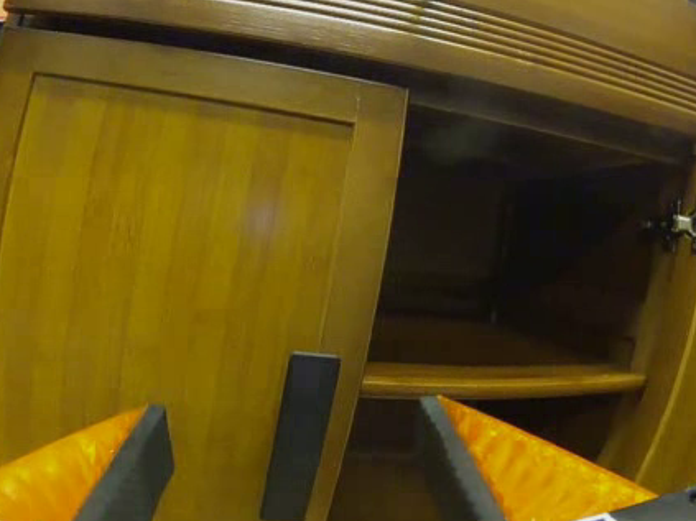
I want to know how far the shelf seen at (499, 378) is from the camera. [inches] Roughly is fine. 15 in
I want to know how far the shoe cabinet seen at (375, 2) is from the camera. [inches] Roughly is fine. 12 in
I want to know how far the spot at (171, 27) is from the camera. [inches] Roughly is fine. 11 in
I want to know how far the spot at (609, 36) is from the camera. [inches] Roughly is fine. 13 in
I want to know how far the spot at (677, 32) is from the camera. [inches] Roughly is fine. 13 in
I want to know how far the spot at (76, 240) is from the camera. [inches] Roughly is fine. 11 in
